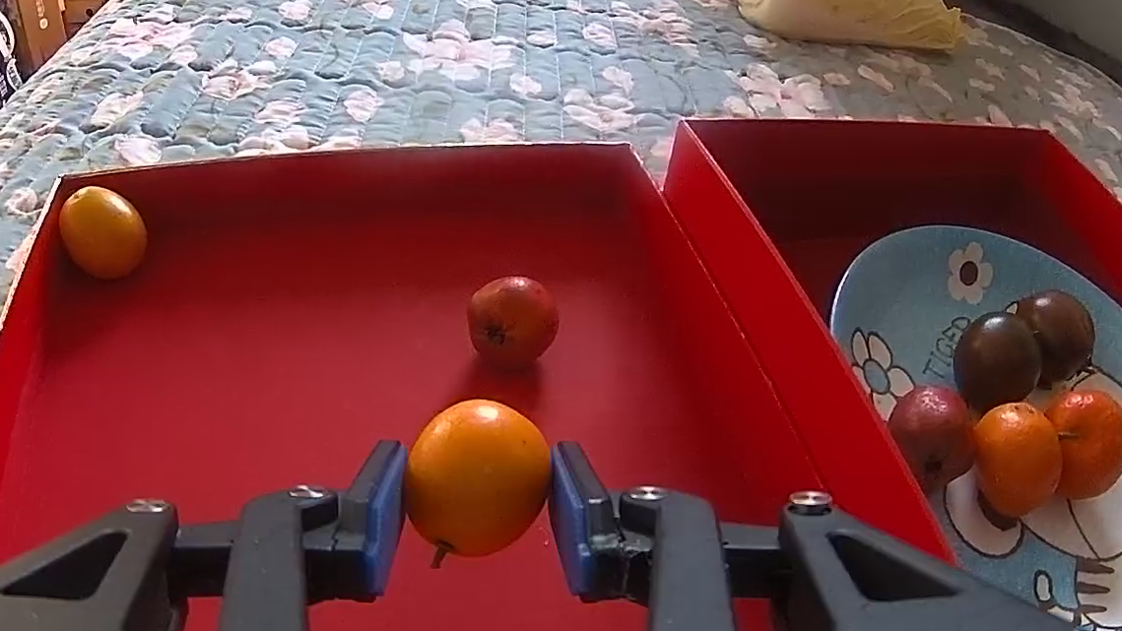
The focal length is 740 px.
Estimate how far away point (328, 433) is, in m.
0.222
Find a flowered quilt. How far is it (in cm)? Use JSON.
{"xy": [273, 31], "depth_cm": 42.7}
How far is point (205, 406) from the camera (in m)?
0.223
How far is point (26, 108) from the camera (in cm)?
35.8
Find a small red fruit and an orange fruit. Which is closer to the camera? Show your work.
Small red fruit: pixel (514, 320), depth ~ 23.4 cm
Orange fruit: pixel (476, 484), depth ~ 13.5 cm
Compare the depths: 13.5 < 23.4
Answer: orange fruit
